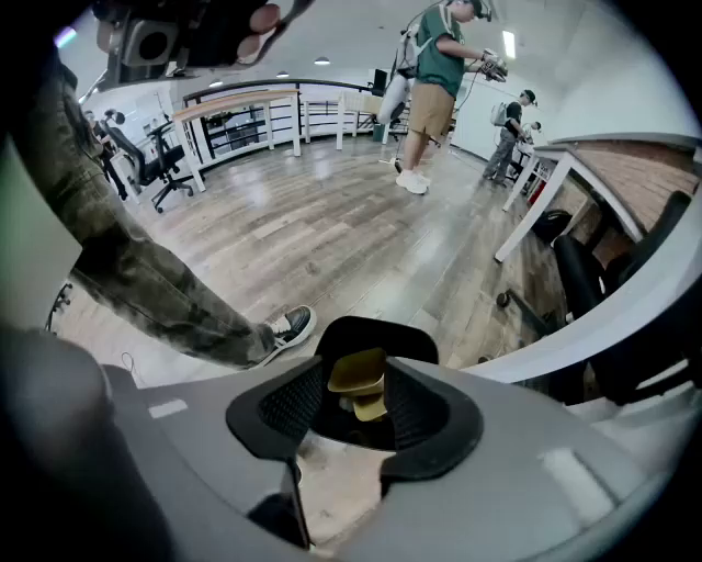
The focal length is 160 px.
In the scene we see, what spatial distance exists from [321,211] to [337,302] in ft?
2.058

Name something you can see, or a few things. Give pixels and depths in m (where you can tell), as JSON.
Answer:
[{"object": "yellowish container", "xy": [357, 375]}, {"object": "black trash bin", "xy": [378, 330], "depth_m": 0.323}, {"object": "green shirt", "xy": [434, 60]}, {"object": "wood floor", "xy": [329, 231], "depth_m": 0.861}]

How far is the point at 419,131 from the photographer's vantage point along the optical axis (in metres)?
0.926

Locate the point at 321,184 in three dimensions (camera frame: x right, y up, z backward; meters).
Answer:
(-0.245, 0.727, -1.196)

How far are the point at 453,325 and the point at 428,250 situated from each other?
16.35 inches

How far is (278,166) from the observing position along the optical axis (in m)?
1.460

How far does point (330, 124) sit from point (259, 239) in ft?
10.246

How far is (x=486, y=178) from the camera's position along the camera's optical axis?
2.204m

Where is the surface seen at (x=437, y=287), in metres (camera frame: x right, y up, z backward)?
(0.378, -0.045, -0.695)

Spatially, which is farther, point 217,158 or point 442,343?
point 217,158

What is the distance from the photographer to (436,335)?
1.842ft

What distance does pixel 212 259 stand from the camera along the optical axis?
0.686 metres

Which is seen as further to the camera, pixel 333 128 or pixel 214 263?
pixel 333 128

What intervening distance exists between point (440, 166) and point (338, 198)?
6.594 feet

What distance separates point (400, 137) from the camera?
10.671 ft

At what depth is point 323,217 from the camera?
0.927 meters

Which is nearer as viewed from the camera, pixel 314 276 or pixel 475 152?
pixel 314 276

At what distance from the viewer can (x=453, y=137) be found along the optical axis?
3751 millimetres
